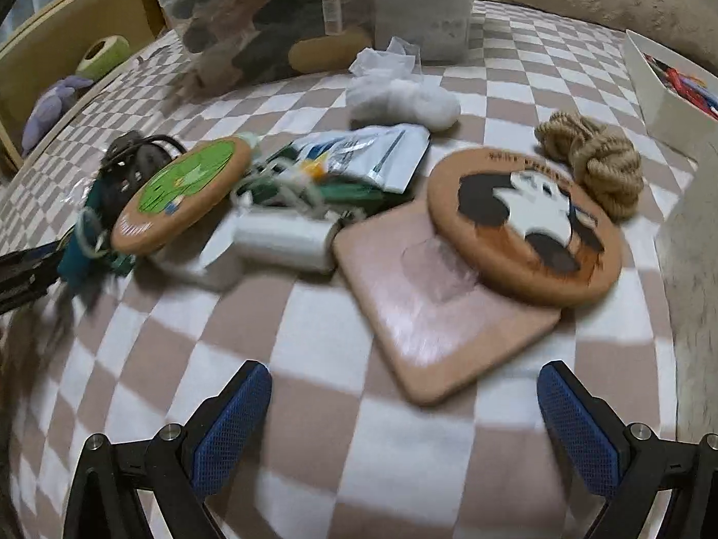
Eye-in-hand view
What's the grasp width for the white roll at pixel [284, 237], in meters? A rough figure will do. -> Around 0.02 m.
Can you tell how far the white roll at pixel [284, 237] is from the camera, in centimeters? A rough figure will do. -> Around 12 cm.
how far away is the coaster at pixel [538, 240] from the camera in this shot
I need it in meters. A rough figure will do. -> Around 0.11 m.
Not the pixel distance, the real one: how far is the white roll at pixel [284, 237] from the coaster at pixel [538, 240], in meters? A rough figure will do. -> Around 0.10 m.
